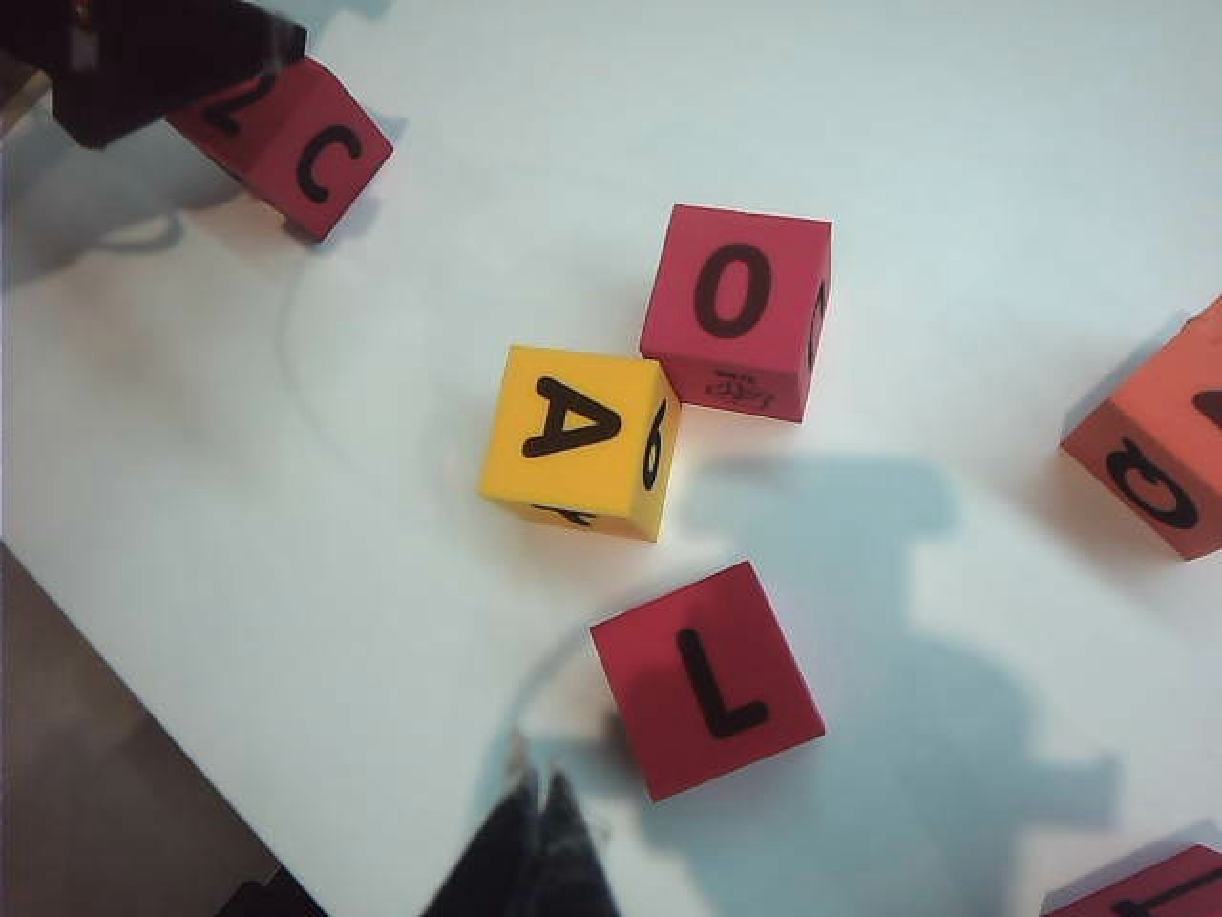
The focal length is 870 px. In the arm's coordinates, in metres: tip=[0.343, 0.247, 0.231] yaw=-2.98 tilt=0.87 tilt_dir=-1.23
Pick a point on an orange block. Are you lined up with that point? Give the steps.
Orange block: at (1152, 440)
Spot straight below the gripper: (706, 757)
Offset right in the picture ≈ 0.120 m
Offset up in the picture ≈ 0.084 m
Picture right, in the arm's axes = (cos(yaw), sin(yaw)) = (cos(-2.98), sin(-2.98)) = (-0.987, -0.161)
Picture up, in the arm's axes = (-sin(yaw), cos(yaw)) = (0.161, -0.987)
Move = offset right · picture right + offset up · picture up = 0.120 · (-0.987, -0.161) + 0.084 · (0.161, -0.987) = (-0.105, -0.102) m
New position = tip + move = (0.343, 0.247) + (-0.105, -0.102) = (0.238, 0.145) m
Length of the move = √((-0.105)² + (-0.102)²) = 0.146 m
Lined up (within 0.02 m)? 0.146 ≥ 0.02, so no
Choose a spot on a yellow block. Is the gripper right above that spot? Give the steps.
Yellow block: at (587, 421)
Spot straight below the gripper: (706, 757)
Offset right in the picture ≈ -0.036 m
Offset up in the picture ≈ 0.097 m
Picture right, in the arm's axes = (cos(yaw), sin(yaw)) = (cos(-2.98), sin(-2.98)) = (-0.987, -0.161)
Picture up, in the arm's axes = (-sin(yaw), cos(yaw)) = (0.161, -0.987)
Move = offset right · picture right + offset up · picture up = -0.036 · (-0.987, -0.161) + 0.097 · (0.161, -0.987) = (0.051, -0.090) m
New position = tip + move = (0.343, 0.247) + (0.051, -0.090) = (0.394, 0.157) m
Length of the move = √(0.051² + (-0.090)²) = 0.103 m
Lined up (within 0.02 m)? 0.103 ≥ 0.02, so no
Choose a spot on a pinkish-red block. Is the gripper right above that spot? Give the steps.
Pinkish-red block: at (736, 314)
Spot straight below the gripper: (706, 757)
Offset right in the picture ≈ 0.011 m
Offset up in the picture ≈ 0.128 m
Picture right, in the arm's axes = (cos(yaw), sin(yaw)) = (cos(-2.98), sin(-2.98)) = (-0.987, -0.161)
Picture up, in the arm's axes = (-sin(yaw), cos(yaw)) = (0.161, -0.987)
Move = offset right · picture right + offset up · picture up = 0.011 · (-0.987, -0.161) + 0.128 · (0.161, -0.987) = (0.010, -0.128) m
New position = tip + move = (0.343, 0.247) + (0.010, -0.128) = (0.353, 0.119) m
Length of the move = √(0.010² + (-0.128)²) = 0.128 m
Lined up (within 0.02 m)? 0.128 ≥ 0.02, so no
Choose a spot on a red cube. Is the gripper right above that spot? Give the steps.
Red cube: at (291, 132)
Spot straight below the gripper: (706, 757)
Offset right in the picture ≈ -0.154 m
Offset up in the picture ≈ 0.217 m
Picture right, in the arm's axes = (cos(yaw), sin(yaw)) = (cos(-2.98), sin(-2.98)) = (-0.987, -0.161)
Picture up, in the arm's axes = (-sin(yaw), cos(yaw)) = (0.161, -0.987)
Move = offset right · picture right + offset up · picture up = -0.154 · (-0.987, -0.161) + 0.217 · (0.161, -0.987) = (0.187, -0.189) m
New position = tip + move = (0.343, 0.247) + (0.187, -0.189) = (0.530, 0.058) m
Length of the move = √(0.187² + (-0.189)²) = 0.266 m
Lined up (within 0.02 m)? 0.266 ≥ 0.02, so no
